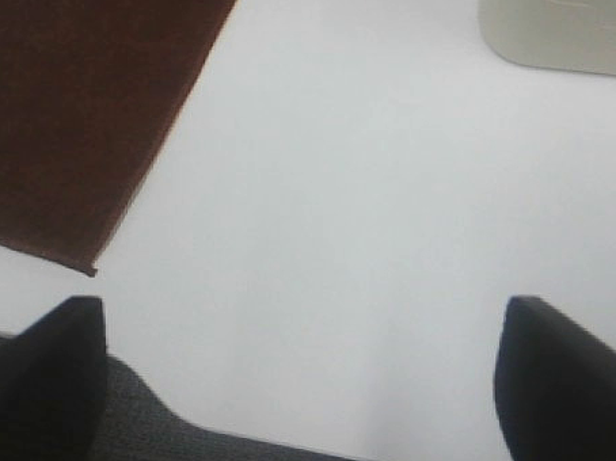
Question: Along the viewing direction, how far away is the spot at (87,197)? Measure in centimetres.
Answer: 35.9

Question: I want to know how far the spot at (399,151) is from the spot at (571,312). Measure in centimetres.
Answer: 11.7

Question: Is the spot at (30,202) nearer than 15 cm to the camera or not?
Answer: no

